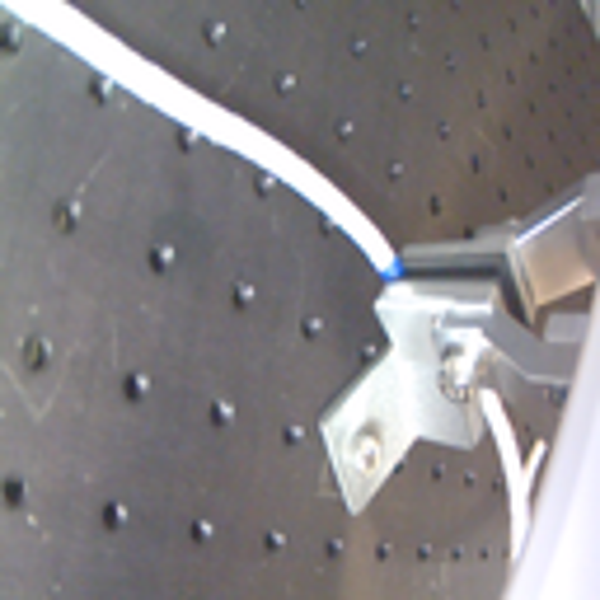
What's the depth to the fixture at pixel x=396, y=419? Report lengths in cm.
The fixture at pixel x=396, y=419 sits about 16.5 cm away.
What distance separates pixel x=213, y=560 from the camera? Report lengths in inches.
About 5.0 in from the camera.
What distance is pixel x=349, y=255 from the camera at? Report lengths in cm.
Somewhere near 15.7 cm.
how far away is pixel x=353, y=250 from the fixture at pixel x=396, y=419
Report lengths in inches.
About 1.8 in apart.
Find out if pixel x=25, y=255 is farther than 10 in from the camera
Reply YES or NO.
NO
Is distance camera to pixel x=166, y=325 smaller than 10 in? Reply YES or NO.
YES
